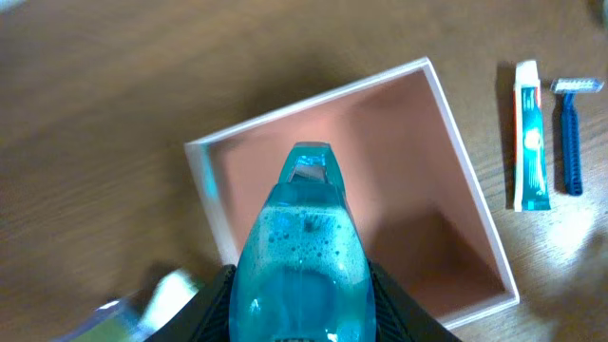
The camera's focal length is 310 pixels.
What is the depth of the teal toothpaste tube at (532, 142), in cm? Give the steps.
Physical span ≈ 15.4 cm
Opposite edges: (532, 60), (532, 210)
Span in the image = 210 − 60 = 150 px
Distance = focal length × physical span / span in the image = 310 × 15.4 / 150 = 31.8 cm
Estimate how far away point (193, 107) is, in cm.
33.9
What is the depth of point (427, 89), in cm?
24.8
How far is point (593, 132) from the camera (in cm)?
30.9
